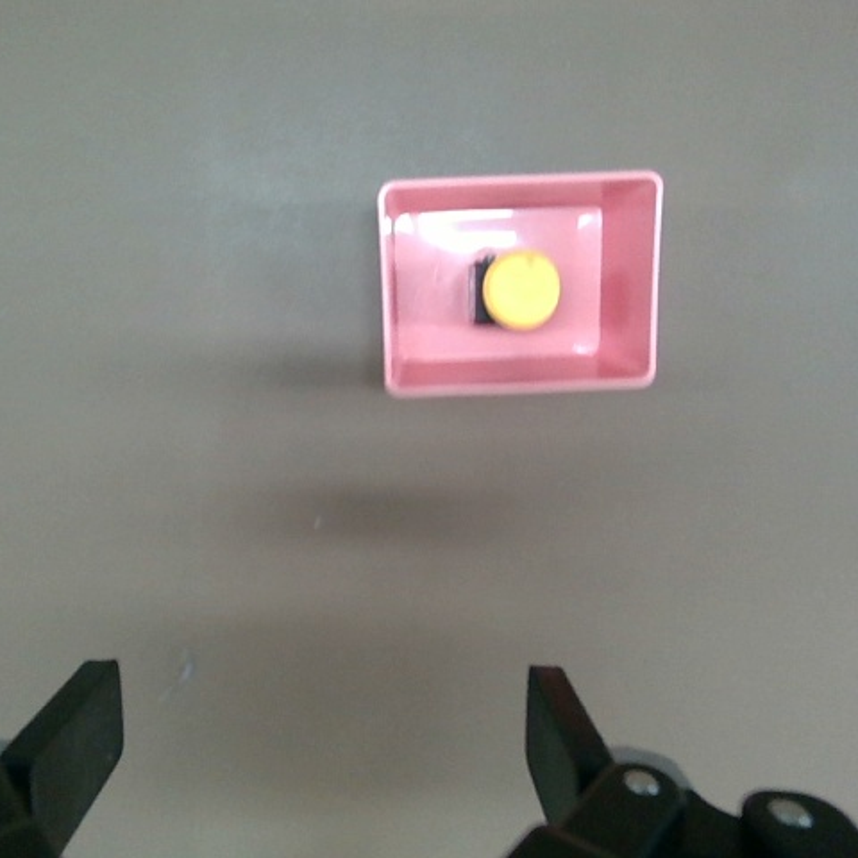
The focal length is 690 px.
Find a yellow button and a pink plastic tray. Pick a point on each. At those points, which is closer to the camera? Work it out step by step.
Yellow button: pixel (521, 281), depth ≈ 34.8 cm
Pink plastic tray: pixel (596, 222), depth ≈ 41.7 cm
Depths: 34.8 < 41.7
Closer to the camera: yellow button
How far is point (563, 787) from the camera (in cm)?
12.0
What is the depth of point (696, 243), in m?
0.423
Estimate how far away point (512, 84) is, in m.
0.404
